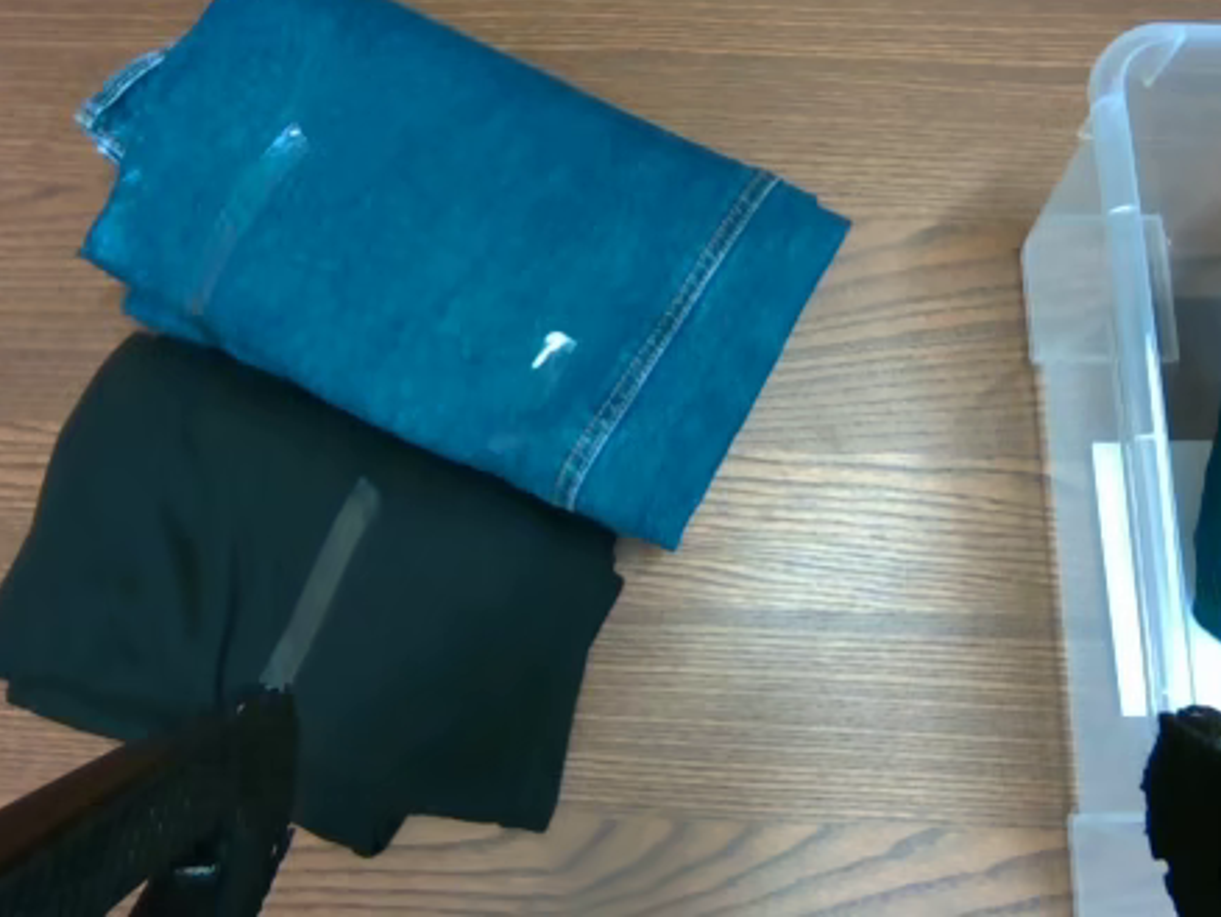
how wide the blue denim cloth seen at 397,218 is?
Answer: 17.7 centimeters
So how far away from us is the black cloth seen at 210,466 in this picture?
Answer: 37.5 centimeters
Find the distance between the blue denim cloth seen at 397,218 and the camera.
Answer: 38.6 centimeters
